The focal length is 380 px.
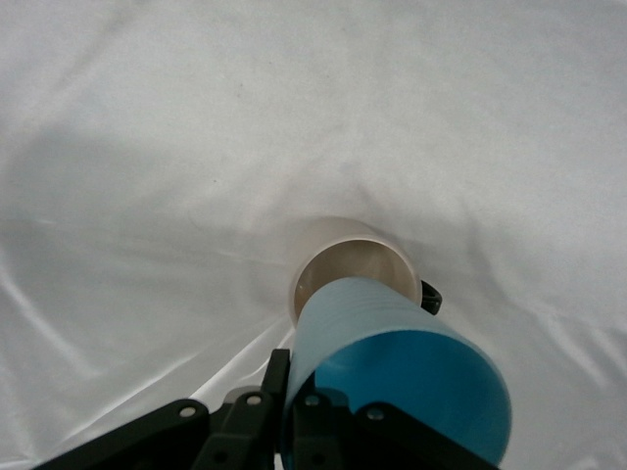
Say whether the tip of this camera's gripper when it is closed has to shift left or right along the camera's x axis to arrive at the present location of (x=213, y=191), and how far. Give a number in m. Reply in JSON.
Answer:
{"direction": "left", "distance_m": 0.076}

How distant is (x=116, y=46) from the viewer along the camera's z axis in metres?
0.282

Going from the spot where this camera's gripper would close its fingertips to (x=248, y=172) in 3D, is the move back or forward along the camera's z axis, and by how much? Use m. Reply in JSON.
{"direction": "forward", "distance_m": 0.151}

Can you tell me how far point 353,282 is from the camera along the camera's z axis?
0.670 ft

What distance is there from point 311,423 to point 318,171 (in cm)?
24.3

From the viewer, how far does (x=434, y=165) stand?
1.093 ft

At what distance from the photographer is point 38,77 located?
28.1 cm

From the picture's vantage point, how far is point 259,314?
1.137 ft

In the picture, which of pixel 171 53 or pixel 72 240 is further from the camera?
pixel 72 240

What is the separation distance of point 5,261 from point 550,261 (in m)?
0.487

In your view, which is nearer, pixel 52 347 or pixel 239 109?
pixel 239 109

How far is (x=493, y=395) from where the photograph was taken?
0.147 meters

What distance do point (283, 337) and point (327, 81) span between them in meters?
0.228

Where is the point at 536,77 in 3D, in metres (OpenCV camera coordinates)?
(0.190, -0.140, 0.325)

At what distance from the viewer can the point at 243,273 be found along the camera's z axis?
0.336 m

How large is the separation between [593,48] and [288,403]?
387mm

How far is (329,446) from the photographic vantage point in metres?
0.090

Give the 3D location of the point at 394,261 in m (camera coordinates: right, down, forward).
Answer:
(0.059, 0.017, 0.288)

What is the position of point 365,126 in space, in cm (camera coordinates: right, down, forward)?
(4.1, -9.4, 31.8)

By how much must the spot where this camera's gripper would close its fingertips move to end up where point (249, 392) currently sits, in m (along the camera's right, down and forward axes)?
(-0.011, -0.013, -0.042)

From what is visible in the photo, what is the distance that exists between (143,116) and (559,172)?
0.366 meters

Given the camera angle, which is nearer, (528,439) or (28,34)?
(28,34)

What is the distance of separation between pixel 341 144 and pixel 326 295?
16.9 centimetres

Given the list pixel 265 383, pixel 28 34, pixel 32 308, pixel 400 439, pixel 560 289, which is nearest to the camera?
pixel 400 439

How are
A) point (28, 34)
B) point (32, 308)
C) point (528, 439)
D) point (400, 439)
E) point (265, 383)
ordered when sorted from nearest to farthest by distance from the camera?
point (400, 439) < point (265, 383) < point (28, 34) < point (32, 308) < point (528, 439)

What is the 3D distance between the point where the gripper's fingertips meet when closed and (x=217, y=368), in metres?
0.216

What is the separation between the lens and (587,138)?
34.3cm
